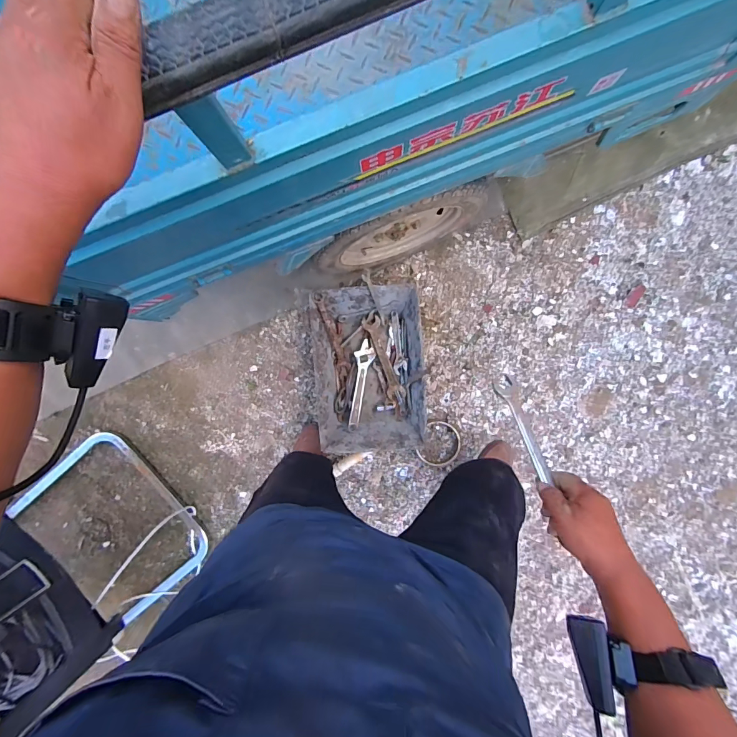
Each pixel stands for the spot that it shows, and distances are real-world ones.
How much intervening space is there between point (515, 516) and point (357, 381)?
62.3 cm

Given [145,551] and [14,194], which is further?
[145,551]

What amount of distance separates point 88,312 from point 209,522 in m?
1.177

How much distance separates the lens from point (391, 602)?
0.313 m

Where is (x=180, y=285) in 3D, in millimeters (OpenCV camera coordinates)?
(-327, -145, 650)

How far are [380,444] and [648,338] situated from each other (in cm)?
89.0

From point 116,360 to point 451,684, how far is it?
4.168ft

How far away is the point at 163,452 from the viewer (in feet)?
4.090

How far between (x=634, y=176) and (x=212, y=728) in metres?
1.427

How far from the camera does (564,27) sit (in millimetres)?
355

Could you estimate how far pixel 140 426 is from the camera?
4.050ft

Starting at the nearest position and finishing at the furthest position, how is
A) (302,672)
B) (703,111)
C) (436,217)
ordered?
(302,672) → (436,217) → (703,111)

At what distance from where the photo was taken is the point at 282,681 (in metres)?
0.190

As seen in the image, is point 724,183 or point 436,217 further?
point 724,183

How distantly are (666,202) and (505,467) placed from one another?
0.980m

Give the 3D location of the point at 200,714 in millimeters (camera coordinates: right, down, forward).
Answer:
(-72, 148, 160)

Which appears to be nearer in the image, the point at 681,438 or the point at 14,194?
the point at 14,194

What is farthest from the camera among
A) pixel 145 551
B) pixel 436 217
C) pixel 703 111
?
pixel 145 551

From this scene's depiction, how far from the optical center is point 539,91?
0.473m

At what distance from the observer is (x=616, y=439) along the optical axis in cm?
114.4

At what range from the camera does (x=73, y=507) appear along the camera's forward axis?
1277mm

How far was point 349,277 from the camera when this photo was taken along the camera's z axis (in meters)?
1.150

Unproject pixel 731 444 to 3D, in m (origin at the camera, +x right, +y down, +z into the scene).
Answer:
(1.093, 0.228, 1.125)
